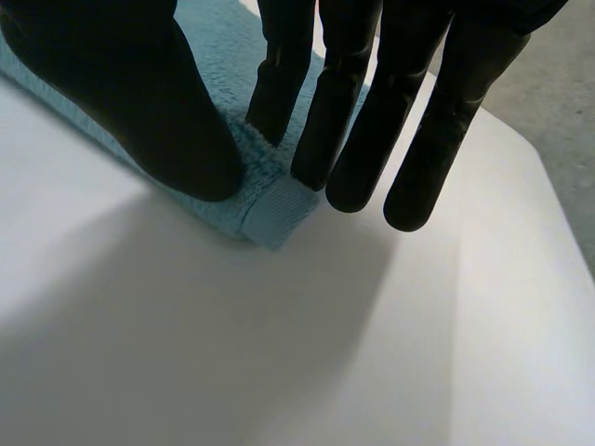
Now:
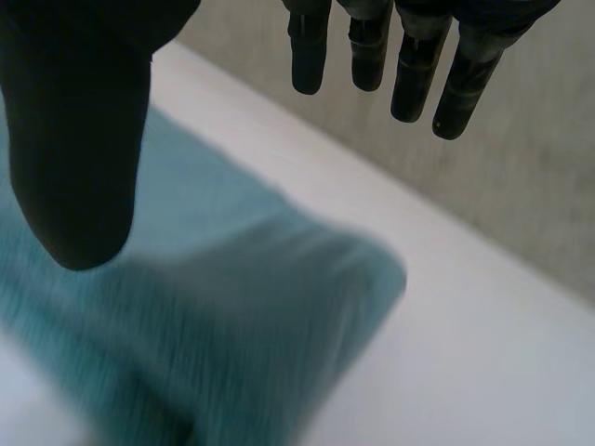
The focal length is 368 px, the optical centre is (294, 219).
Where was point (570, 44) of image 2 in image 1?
out of view
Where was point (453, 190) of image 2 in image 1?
out of view
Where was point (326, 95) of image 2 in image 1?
out of view
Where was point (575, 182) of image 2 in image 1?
out of view
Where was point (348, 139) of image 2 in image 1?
out of view
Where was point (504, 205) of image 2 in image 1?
out of view
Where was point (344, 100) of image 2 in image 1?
out of view
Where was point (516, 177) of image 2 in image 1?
out of view
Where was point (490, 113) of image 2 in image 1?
out of view
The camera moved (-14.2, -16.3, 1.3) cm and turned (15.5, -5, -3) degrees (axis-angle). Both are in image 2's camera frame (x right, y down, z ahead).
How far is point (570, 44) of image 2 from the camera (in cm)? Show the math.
Match in image 1: out of view, so can't triangulate
Depth: about 50.0 cm
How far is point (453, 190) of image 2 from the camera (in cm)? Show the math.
Match in image 1: out of view, so can't triangulate
Depth: about 61.6 cm
